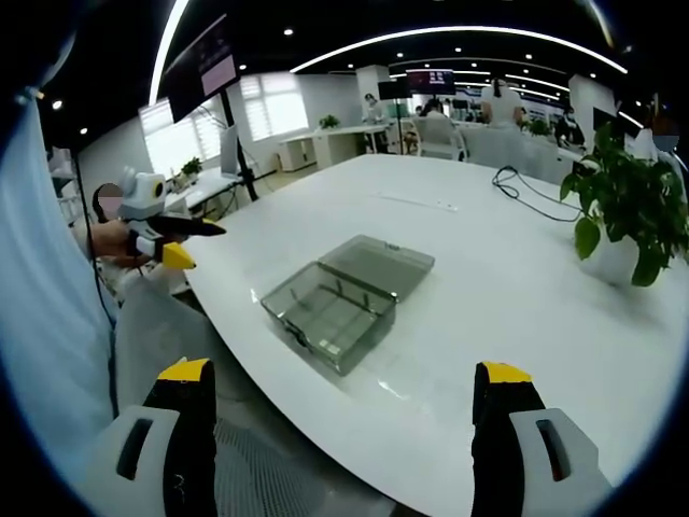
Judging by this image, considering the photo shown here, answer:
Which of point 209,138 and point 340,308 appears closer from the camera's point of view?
point 340,308

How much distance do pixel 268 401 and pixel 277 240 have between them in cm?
39.9

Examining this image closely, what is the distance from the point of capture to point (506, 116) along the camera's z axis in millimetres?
1378

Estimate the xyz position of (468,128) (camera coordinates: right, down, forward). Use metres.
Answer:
(0.961, -1.050, 1.357)

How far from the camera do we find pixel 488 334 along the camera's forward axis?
254 millimetres

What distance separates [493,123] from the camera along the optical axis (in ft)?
4.945

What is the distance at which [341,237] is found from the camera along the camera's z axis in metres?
0.515

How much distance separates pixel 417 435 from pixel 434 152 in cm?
222.3

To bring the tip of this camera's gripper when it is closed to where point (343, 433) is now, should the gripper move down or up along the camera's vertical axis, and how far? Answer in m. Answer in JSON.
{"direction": "down", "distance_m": 0.119}

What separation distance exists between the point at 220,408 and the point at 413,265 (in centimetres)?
36.3

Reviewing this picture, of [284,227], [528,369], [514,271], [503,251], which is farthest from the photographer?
[284,227]

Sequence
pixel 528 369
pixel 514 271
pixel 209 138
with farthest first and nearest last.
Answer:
pixel 209 138 > pixel 514 271 > pixel 528 369

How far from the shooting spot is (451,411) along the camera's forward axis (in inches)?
7.43

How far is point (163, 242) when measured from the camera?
0.193 m

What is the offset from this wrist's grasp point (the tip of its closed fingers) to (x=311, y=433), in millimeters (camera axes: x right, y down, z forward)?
(-41, 123, 71)

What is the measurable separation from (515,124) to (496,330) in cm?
222.6

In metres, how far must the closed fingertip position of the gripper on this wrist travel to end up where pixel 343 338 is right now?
0.175

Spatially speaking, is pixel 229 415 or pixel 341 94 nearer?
pixel 229 415

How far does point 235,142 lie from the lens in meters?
0.749

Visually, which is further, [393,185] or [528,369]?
[393,185]

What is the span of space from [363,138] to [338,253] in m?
4.212

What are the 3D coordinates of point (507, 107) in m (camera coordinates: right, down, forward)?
(1.502, -1.448, 1.322)

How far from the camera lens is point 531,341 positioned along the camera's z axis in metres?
0.221

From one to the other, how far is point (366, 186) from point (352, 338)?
24.14 inches

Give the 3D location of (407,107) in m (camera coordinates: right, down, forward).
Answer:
(1.010, -2.541, 2.976)

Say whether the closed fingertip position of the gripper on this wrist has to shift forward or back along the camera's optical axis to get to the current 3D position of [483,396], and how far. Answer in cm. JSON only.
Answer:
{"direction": "back", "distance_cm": 5.6}

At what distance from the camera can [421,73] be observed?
183.9cm
